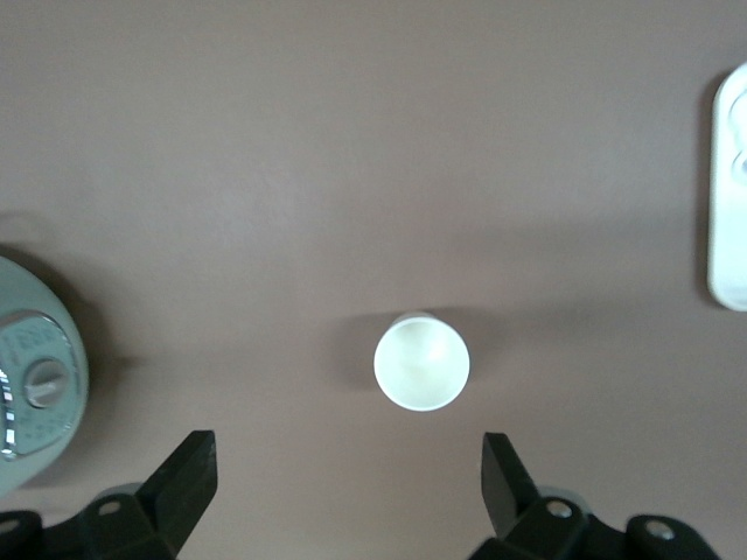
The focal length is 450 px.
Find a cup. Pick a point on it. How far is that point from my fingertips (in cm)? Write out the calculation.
Where the fingertips would meet: pixel (348, 456), depth ≈ 16.4 cm
Cup: pixel (421, 358), depth ≈ 39.8 cm
Ahead = object depth − fingertip depth = 39.8 − 16.4 = 23.4 cm
Right of the fingertips ≈ 5.0 cm
Down from the fingertips ≈ 0.3 cm
Total distance = √(ahead² + right² + down²) = √(23.4² + 5.0² + 0.3²) = 23.9 cm
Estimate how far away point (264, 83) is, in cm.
41.9
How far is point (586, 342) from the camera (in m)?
0.444
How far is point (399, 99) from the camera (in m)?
0.417
